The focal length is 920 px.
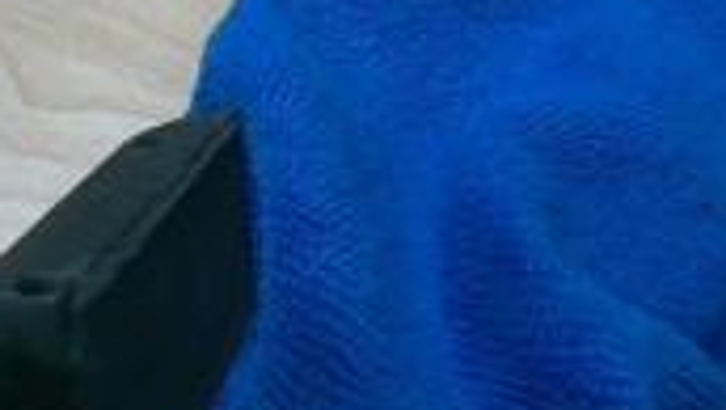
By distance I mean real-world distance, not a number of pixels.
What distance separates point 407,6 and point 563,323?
0.08 metres

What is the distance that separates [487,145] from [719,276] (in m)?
0.04

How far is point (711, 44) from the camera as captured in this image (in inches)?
6.43

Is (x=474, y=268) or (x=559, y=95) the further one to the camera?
(x=559, y=95)

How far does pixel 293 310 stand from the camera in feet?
0.36

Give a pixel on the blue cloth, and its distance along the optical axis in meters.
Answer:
(546, 150), 0.136 meters

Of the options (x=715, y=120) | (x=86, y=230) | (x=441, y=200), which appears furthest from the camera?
(x=715, y=120)

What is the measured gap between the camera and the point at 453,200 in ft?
0.43

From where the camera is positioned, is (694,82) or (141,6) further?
(141,6)

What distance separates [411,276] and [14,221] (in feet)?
0.35

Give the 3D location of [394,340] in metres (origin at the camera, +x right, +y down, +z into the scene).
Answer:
(0.004, 0.015, 0.110)

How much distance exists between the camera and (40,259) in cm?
7.4

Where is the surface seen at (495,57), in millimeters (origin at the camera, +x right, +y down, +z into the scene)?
(24, -27, 163)

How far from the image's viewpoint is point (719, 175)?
0.487 ft

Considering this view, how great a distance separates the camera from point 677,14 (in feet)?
0.55

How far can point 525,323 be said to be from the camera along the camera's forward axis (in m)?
0.11

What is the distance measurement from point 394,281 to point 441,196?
0.070ft

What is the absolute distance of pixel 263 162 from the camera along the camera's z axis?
12.7 cm
